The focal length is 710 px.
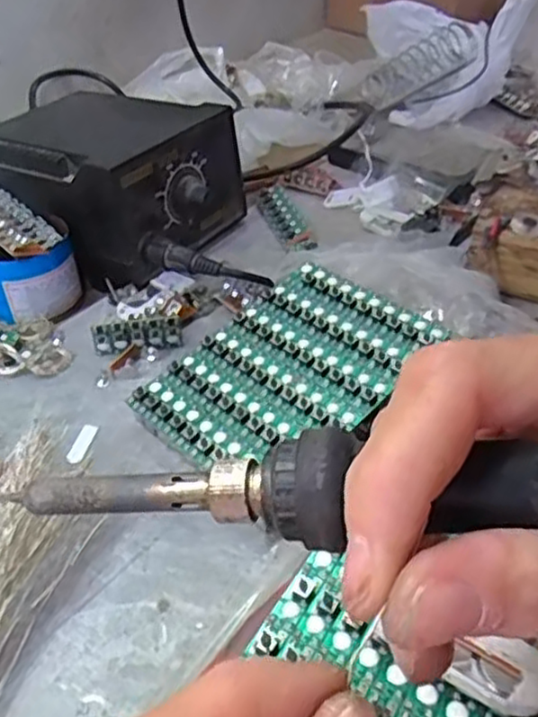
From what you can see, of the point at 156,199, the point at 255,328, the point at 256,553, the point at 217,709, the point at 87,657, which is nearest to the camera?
the point at 217,709

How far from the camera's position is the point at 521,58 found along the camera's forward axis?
0.620 meters

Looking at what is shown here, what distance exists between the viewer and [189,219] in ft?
1.458

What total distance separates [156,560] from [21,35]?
463mm

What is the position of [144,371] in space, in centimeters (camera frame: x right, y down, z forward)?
(-6.6, 0.6, 37.3)

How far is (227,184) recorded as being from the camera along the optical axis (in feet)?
1.527

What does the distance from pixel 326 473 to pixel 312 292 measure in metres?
0.248

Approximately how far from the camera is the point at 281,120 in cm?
55.7

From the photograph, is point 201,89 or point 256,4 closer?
point 201,89

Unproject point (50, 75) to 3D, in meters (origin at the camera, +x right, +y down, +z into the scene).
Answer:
(-0.191, -0.248, 0.595)

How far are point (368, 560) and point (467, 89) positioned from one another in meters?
0.561

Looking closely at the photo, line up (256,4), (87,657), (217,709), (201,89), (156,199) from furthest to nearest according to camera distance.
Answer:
(256,4) → (201,89) → (156,199) → (87,657) → (217,709)

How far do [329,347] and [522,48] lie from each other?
0.423 meters

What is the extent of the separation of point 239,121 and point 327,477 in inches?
17.48

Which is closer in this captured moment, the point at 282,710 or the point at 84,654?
the point at 282,710

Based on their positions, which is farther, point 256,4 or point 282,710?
point 256,4

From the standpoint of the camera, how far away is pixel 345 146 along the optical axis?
568 mm

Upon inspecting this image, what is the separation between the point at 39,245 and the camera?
1.296 feet

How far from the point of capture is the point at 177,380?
0.344m

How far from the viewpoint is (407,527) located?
0.389ft

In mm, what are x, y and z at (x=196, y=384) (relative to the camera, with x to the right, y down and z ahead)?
(-35, 12, 341)

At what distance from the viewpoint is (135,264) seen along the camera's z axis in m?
0.414

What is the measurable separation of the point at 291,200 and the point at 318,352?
191 millimetres
